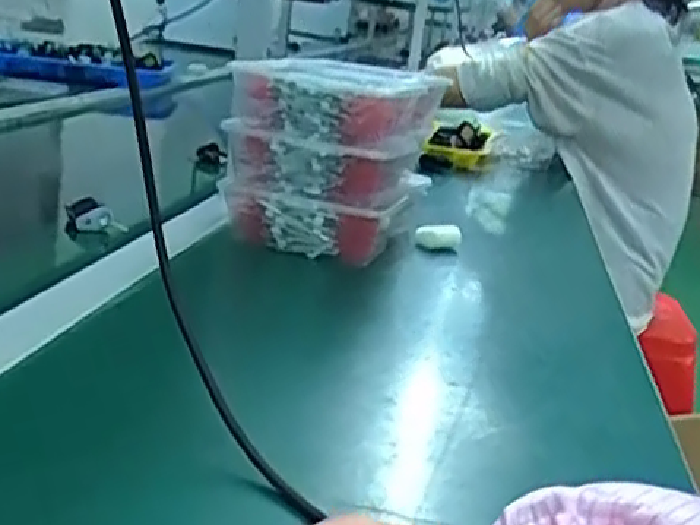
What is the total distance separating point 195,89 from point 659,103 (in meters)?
1.075

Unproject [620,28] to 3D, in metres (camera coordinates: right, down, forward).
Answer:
(0.438, -0.379, 1.481)

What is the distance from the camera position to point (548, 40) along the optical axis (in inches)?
57.00

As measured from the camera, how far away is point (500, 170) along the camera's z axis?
1549mm

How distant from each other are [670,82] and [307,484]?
98.5 cm

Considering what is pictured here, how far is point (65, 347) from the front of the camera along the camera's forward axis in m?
0.573

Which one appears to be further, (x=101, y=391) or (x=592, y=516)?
(x=101, y=391)

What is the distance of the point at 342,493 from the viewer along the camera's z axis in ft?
3.177

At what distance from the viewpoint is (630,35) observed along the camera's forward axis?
1.490 meters

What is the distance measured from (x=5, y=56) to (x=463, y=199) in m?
1.041

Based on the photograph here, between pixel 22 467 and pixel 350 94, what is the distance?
47.1 centimetres

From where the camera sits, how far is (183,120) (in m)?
2.034

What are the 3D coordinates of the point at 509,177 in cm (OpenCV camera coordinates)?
(27.1, -14.4, 155.0)

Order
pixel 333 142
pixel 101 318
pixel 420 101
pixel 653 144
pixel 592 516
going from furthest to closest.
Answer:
pixel 653 144
pixel 420 101
pixel 333 142
pixel 101 318
pixel 592 516

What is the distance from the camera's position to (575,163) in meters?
1.493

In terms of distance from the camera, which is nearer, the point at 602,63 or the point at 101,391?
the point at 101,391

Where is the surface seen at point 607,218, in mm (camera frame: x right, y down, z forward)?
(420, -72, 1485)

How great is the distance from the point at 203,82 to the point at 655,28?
108.8 cm

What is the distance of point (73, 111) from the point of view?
155.9 centimetres

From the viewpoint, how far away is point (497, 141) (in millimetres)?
1581

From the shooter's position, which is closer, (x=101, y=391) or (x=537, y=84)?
(x=101, y=391)

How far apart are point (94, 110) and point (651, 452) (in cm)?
109.2

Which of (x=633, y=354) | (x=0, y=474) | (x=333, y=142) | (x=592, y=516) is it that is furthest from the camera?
(x=633, y=354)
